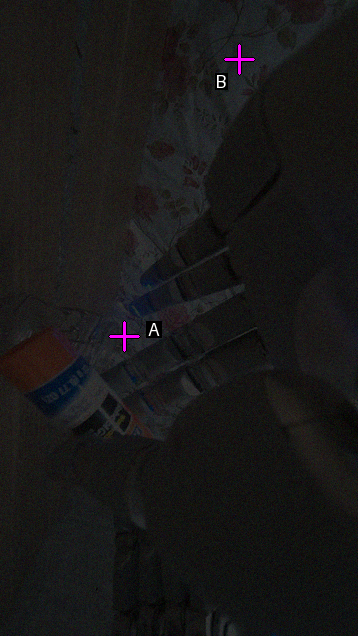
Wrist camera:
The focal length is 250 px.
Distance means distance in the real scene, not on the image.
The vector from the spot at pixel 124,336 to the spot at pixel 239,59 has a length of 57.4cm.
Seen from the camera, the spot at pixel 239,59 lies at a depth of 37.2cm.
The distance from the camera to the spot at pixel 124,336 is 64.7cm.
